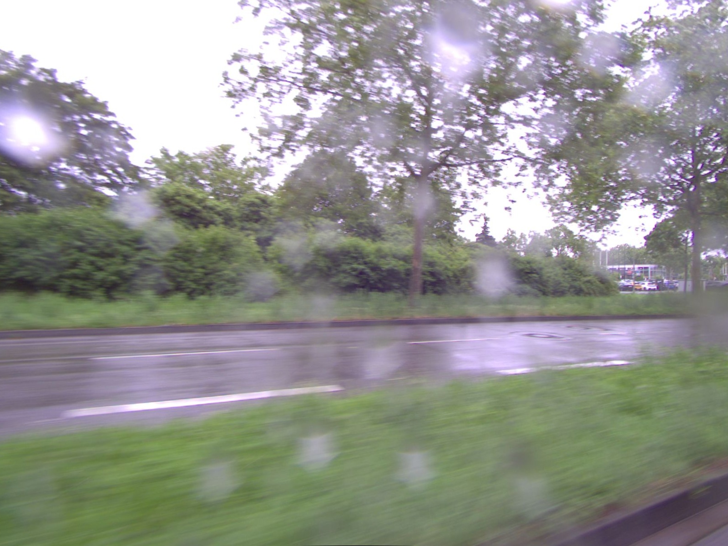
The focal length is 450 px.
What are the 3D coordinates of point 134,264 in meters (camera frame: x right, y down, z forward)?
(-9.32, -0.33, 18.15)

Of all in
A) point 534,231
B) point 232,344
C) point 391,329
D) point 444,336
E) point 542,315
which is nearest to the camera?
point 444,336

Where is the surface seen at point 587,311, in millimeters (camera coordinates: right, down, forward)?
(8370, 1406, 16803)

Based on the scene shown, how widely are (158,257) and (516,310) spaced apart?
1418 centimetres

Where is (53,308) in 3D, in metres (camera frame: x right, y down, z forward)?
(-7.29, 0.80, 10.48)

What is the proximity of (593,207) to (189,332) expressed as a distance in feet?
66.2

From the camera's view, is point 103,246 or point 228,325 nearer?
point 228,325

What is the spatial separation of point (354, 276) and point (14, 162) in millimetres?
17836

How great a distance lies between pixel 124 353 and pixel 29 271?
9.01 meters

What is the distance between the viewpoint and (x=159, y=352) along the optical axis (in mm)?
11048

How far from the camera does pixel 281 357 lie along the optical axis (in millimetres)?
12376

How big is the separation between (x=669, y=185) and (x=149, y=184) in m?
31.1

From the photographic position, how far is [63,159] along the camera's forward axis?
1067 inches

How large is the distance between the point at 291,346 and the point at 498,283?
2019 centimetres

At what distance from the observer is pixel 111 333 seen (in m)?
10.0

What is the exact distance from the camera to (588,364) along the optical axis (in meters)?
5.93

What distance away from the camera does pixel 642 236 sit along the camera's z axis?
52.4 meters

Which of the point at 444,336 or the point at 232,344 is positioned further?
the point at 232,344

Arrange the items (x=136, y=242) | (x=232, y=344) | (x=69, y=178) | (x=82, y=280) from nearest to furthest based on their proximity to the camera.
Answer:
1. (x=232, y=344)
2. (x=82, y=280)
3. (x=136, y=242)
4. (x=69, y=178)

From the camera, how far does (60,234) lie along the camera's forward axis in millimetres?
17443

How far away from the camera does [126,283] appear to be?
17.8 meters

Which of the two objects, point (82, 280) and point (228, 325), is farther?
point (82, 280)

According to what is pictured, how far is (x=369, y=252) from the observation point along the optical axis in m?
24.4
